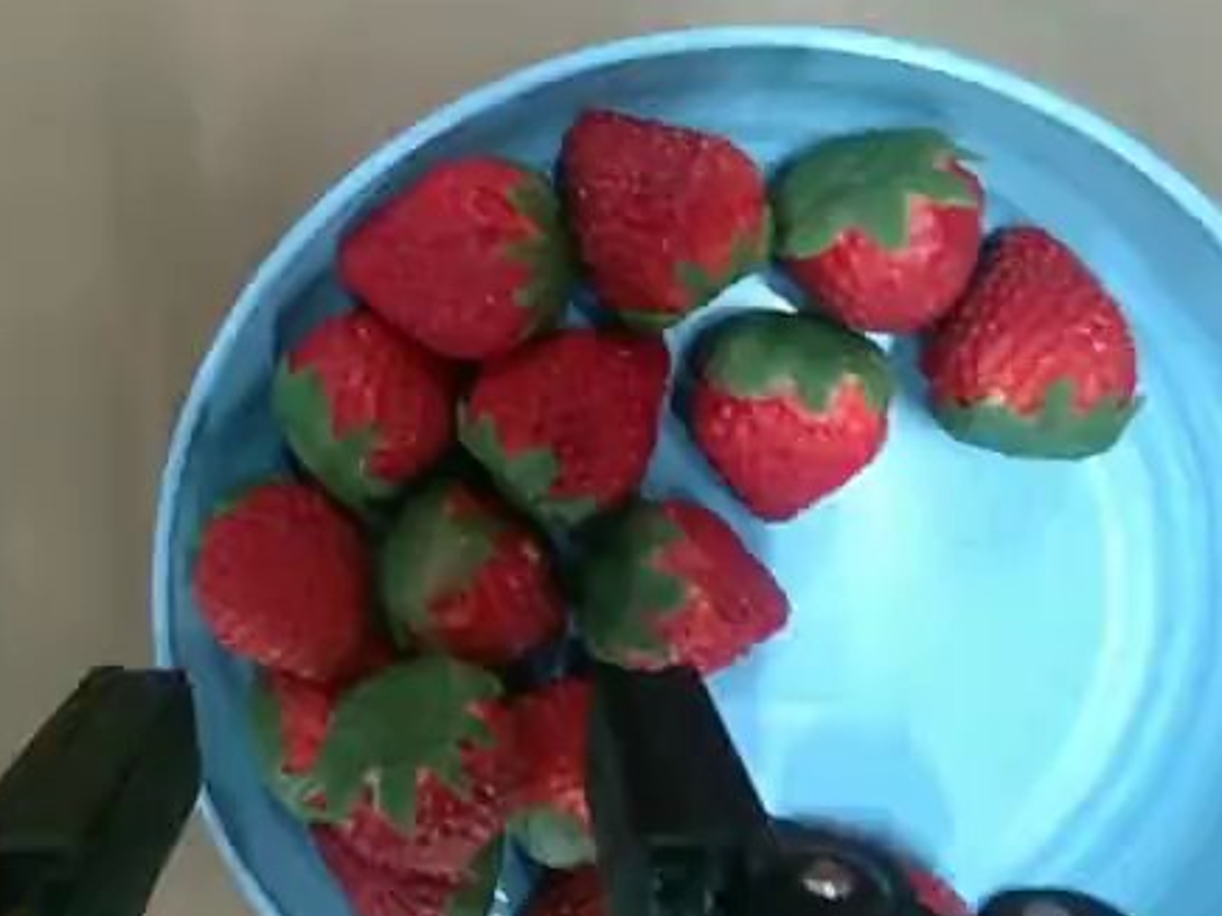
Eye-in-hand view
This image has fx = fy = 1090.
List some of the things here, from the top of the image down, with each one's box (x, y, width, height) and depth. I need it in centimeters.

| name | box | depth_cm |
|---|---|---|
| red strawberry | [559, 110, 208, 219] | 16.2 |
| red strawberry | [773, 129, 210, 203] | 15.5 |
| red strawberry | [337, 157, 236, 203] | 16.5 |
| red strawberry | [921, 225, 220, 233] | 15.8 |
| red strawberry | [272, 309, 183, 197] | 17.1 |
| red strawberry | [691, 312, 200, 208] | 16.2 |
| red strawberry | [458, 329, 211, 194] | 16.9 |
| red strawberry | [379, 478, 186, 188] | 17.4 |
| red strawberry | [194, 480, 188, 203] | 17.6 |
| red strawberry | [582, 500, 207, 174] | 16.9 |
| red strawberry | [309, 657, 205, 217] | 15.6 |
| red strawberry | [250, 672, 87, 146] | 18.4 |
| red strawberry | [508, 677, 88, 191] | 17.6 |

